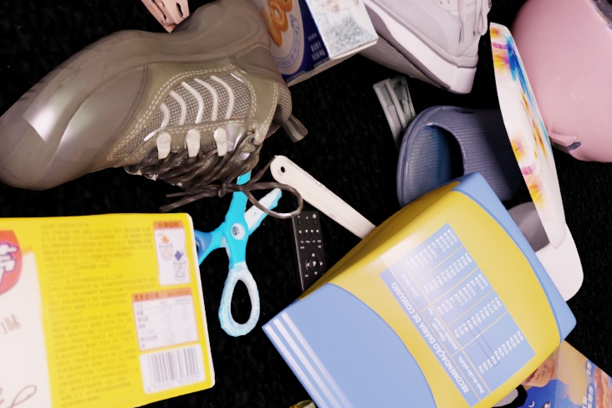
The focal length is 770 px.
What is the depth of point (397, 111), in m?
0.721
